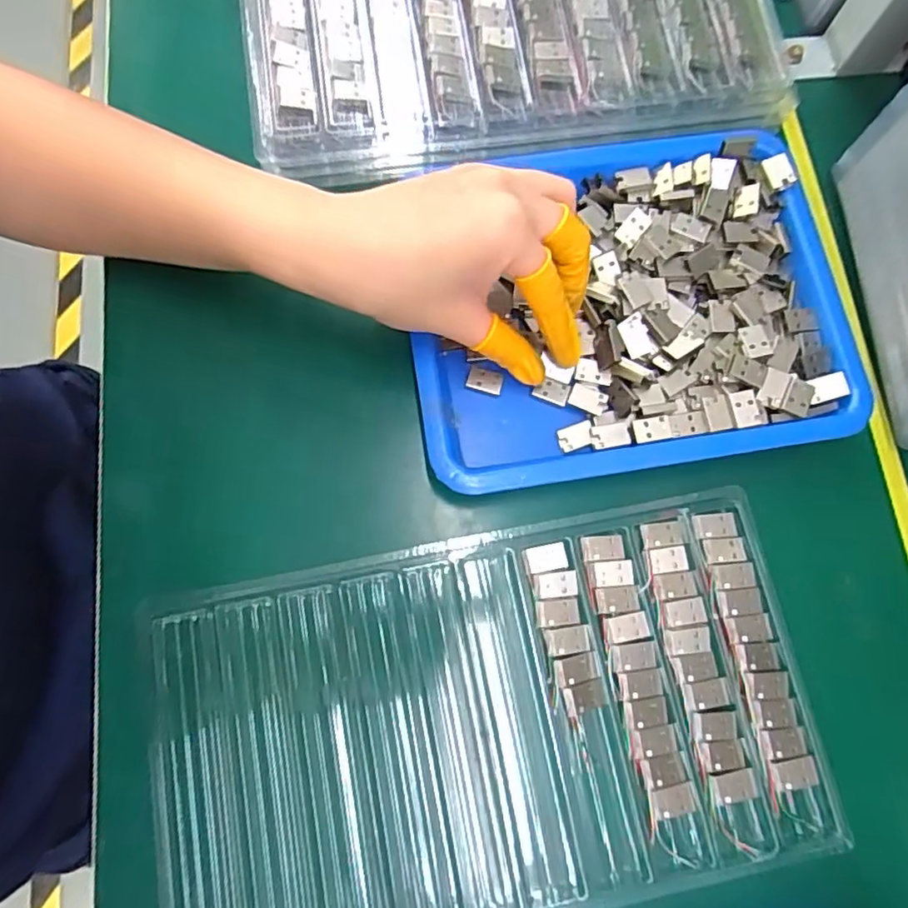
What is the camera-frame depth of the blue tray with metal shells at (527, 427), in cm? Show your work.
Edges: (409, 347), (834, 278)
Physical size parallel to the image plane ≈ 22.1 cm
Size in the image = √((834 - 409)² + (347 - 278)²) = 431 px
Focal length ≈ 600 px
Distance from the camera = focal length · physical size / size in the image = 600 · 22.1 / 431 = 30.8 cm
